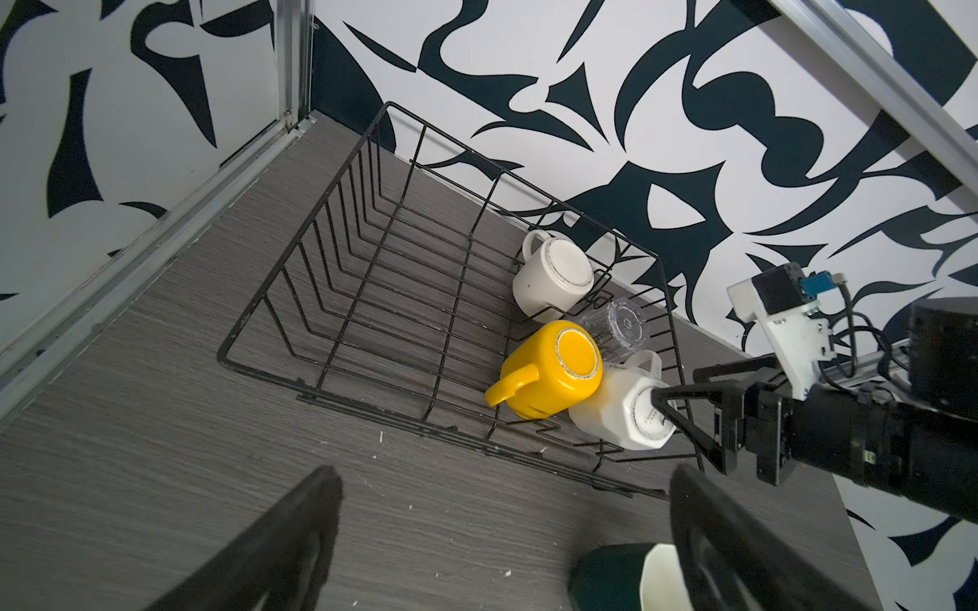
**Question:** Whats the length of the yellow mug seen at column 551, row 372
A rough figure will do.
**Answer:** Approx. 11 centimetres.

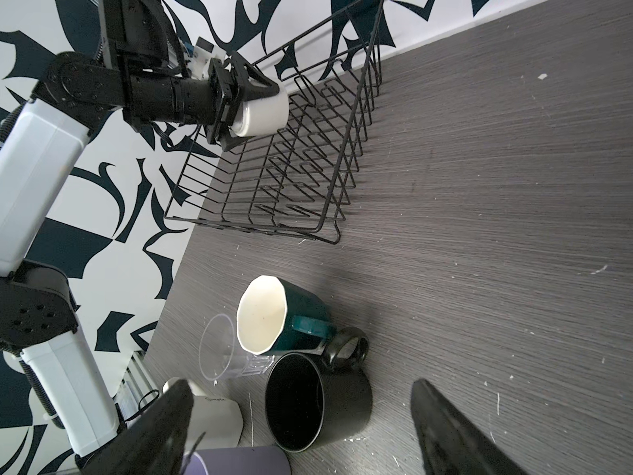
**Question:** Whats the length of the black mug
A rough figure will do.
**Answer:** Approx. 12 centimetres.

